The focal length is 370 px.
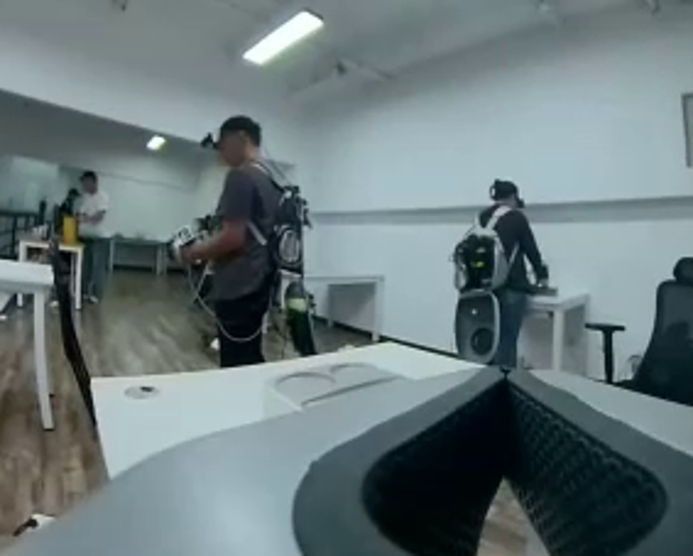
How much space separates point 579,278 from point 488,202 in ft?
3.302

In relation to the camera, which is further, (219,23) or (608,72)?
(219,23)

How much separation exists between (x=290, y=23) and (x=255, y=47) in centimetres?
64.2

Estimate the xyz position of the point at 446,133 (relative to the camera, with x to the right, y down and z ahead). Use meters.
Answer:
(0.885, -1.355, 3.229)

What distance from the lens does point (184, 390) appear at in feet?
2.514

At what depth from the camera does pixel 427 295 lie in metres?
3.594

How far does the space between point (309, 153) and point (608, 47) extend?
3.997 m

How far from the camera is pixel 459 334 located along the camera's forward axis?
7.310ft

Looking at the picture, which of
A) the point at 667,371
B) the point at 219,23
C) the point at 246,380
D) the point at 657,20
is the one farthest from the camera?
the point at 219,23

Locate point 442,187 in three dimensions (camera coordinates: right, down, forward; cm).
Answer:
(85.3, -83.2, 330.7)

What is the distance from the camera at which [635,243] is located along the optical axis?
2.035 meters

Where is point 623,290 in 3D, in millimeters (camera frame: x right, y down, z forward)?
(1891, 180, 2135)

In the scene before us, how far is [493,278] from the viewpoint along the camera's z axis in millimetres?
2122

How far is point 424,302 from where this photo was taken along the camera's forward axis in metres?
3.626

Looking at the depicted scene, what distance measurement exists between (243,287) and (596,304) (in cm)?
229.4

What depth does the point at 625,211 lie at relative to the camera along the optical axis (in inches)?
81.39

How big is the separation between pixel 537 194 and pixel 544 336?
44.94 inches

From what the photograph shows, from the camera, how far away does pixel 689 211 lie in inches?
66.99

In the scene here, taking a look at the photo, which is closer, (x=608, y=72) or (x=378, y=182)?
(x=608, y=72)

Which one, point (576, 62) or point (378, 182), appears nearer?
point (576, 62)

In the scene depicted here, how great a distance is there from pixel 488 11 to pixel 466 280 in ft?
7.434

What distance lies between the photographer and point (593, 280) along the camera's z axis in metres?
2.310

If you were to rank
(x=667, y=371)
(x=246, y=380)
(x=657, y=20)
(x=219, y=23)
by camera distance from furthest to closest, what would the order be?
(x=219, y=23) → (x=657, y=20) → (x=667, y=371) → (x=246, y=380)
